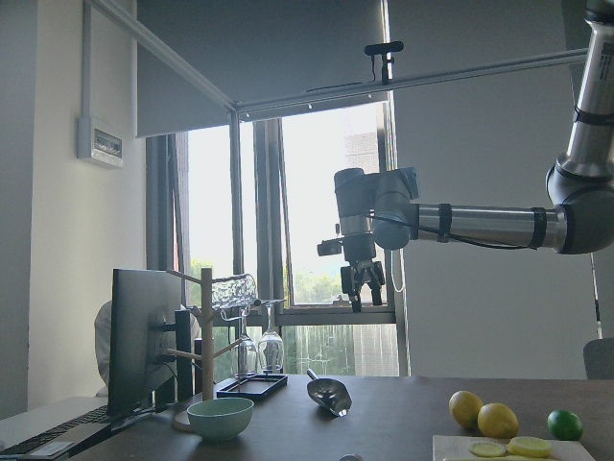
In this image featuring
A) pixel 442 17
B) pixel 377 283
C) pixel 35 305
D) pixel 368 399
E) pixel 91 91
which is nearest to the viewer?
pixel 377 283

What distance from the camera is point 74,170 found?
2481 mm

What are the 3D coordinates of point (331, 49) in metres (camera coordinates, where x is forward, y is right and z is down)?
(2.595, 0.139, -1.067)

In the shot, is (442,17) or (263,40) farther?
(263,40)

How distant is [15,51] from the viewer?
227.6cm

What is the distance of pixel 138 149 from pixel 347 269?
252.7cm

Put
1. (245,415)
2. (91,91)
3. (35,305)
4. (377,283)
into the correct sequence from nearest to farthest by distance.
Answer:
(245,415)
(377,283)
(35,305)
(91,91)

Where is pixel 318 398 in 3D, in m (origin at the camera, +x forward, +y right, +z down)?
(1.053, 0.027, 0.389)

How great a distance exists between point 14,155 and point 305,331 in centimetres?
189.5

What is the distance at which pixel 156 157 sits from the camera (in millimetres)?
3127

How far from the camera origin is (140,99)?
9.808ft

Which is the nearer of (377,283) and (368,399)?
(377,283)

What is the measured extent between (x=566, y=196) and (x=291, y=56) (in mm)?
2184

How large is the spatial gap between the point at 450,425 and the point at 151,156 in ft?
9.13

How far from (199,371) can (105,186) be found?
1.81 meters

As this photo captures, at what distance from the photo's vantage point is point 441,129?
2.47 meters

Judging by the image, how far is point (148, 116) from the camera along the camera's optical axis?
9.733 ft

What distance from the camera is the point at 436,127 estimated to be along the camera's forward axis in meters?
2.48

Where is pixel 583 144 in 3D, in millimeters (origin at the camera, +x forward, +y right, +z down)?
(768, 477, -153)

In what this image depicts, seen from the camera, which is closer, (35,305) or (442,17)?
(35,305)

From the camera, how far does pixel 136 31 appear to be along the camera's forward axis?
1.05m

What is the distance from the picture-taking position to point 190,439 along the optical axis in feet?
2.90

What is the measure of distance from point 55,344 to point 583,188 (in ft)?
7.83
